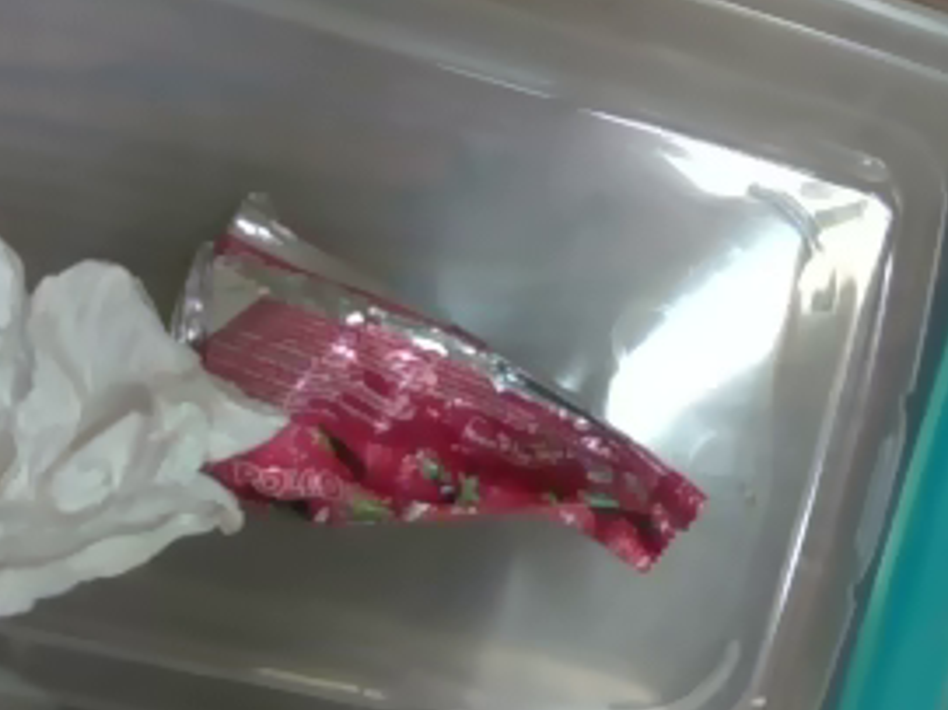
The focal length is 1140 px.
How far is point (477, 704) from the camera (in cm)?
30.4
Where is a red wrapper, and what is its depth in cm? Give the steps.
Pixel: (432, 435)
Endpoints: (361, 519), (477, 341)
Span in pixels = sqrt((477 - 361)^2 + (519 - 341)^2) = 212 px
Physical span: about 5.0 cm
Distance from the camera = focal length * physical span / span in pixels = 1140 * 5.0 / 212 = 26.9 cm
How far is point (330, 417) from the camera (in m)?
0.254
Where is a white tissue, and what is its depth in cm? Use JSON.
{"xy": [57, 417], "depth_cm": 23.9}
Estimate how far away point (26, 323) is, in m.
0.242
